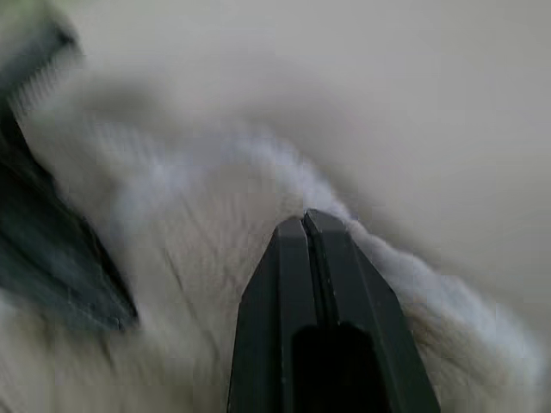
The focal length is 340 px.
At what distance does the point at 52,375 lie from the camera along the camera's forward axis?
3.36 inches

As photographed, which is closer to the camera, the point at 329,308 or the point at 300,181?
the point at 329,308

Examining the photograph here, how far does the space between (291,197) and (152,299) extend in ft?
0.157

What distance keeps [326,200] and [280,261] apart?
0.117 ft

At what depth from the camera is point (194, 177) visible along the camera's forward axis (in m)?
0.109

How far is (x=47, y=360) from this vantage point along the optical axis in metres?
0.088

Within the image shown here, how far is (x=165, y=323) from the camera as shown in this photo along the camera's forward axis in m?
0.088

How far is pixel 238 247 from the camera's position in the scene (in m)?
0.093

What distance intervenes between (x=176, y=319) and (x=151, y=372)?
0.013m

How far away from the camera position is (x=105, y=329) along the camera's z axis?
0.088m

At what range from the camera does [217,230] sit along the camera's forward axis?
0.322ft

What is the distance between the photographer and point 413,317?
75 millimetres

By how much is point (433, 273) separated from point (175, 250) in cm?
6.9

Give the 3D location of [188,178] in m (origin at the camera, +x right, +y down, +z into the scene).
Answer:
(-0.027, -0.009, 0.110)

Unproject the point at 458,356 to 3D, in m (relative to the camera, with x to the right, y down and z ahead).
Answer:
(0.039, 0.031, 0.069)

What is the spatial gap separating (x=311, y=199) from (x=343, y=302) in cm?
4.3

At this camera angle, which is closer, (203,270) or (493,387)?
(493,387)

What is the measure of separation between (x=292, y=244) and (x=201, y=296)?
3.1cm

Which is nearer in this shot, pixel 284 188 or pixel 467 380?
pixel 467 380

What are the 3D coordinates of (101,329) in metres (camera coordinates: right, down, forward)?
(-0.045, 0.032, 0.088)

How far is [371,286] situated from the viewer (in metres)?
0.066
